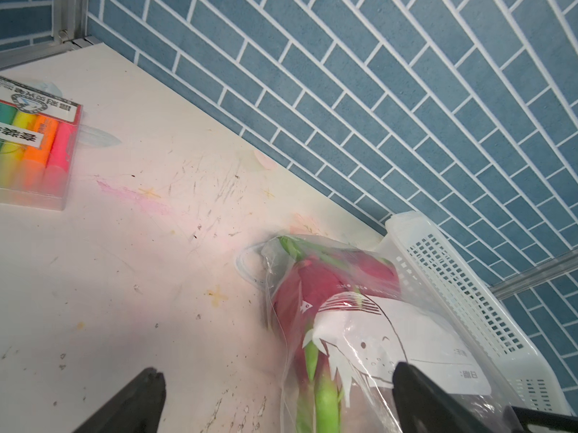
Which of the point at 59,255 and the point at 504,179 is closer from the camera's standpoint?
the point at 59,255

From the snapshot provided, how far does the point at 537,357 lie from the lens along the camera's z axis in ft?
1.49

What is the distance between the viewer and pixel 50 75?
28.6 centimetres

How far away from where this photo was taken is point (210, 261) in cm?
26.4

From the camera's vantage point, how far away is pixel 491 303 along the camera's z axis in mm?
488

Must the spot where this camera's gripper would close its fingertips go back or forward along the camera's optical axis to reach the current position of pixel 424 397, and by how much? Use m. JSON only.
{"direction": "back", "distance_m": 0.020}

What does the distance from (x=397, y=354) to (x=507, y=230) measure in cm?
66.2

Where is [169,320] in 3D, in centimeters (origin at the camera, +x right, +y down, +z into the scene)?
(-10.4, 8.5, 20.1)

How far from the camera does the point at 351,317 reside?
0.632 ft

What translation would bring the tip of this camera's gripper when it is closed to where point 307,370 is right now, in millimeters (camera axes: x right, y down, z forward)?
(18, 52, 84)

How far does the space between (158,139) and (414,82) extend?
1.433 feet

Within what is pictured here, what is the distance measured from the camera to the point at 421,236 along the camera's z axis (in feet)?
1.76

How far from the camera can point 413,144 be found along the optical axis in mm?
520

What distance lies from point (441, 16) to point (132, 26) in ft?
1.56

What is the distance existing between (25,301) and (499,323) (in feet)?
2.27

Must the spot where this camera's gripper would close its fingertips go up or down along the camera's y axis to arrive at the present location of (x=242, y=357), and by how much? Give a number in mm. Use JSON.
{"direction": "down", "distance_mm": 69}

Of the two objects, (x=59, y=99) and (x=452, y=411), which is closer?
(x=452, y=411)

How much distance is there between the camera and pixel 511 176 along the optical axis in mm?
556

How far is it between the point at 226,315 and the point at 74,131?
244mm

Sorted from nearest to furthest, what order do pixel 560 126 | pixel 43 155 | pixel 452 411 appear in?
pixel 452 411 → pixel 43 155 → pixel 560 126

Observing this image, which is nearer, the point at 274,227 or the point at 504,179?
the point at 274,227

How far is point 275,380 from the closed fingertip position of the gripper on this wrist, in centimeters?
16.5

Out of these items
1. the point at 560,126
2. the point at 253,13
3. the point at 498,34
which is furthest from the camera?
the point at 560,126

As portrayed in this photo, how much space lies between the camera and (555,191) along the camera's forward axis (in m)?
0.57

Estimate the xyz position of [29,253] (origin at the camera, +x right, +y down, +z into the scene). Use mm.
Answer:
(-195, 26, 171)

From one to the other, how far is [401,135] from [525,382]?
0.47 metres

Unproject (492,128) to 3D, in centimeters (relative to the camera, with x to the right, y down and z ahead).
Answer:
(38.9, -15.6, 49.7)
